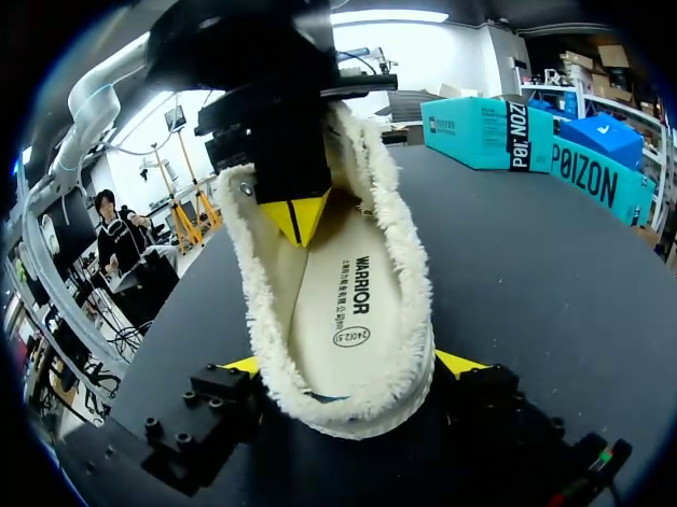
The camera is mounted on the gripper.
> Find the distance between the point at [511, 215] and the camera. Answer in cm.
Approximately 20.1 cm
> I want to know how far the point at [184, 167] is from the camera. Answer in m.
Approximately 2.625 m
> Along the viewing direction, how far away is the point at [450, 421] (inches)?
Approximately 2.5 in
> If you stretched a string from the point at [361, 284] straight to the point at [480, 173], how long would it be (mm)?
Approximately 372 mm
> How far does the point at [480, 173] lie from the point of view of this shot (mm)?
Approximately 337 mm
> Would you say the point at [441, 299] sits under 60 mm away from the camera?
Nope
